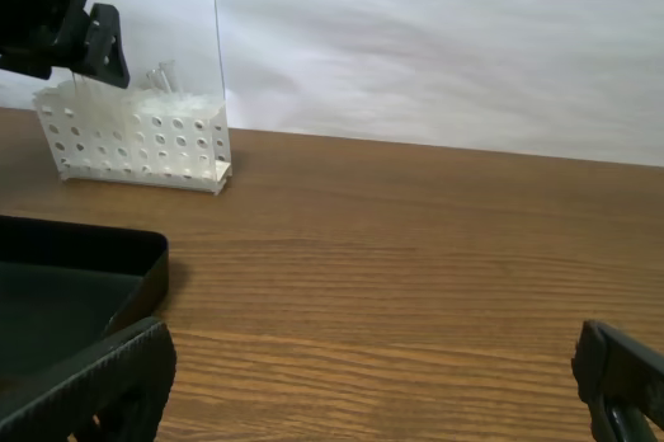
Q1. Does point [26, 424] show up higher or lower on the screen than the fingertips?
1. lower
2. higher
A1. 1.

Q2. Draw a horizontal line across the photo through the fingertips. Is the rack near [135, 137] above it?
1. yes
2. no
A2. 1.

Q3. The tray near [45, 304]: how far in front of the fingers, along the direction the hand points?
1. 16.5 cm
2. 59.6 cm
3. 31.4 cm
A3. 1.

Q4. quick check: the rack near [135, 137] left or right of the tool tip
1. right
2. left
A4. 2.

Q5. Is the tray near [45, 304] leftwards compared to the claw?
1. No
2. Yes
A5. 2.

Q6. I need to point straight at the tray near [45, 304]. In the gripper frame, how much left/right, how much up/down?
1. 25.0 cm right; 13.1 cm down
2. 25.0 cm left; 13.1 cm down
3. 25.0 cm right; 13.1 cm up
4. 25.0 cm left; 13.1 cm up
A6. 2.

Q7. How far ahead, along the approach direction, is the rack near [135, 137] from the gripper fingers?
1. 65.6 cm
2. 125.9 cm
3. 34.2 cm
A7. 3.

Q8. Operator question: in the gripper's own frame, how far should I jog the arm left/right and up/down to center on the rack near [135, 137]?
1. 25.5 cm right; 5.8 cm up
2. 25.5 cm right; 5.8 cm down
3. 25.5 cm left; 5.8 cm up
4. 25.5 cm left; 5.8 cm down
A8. 4.

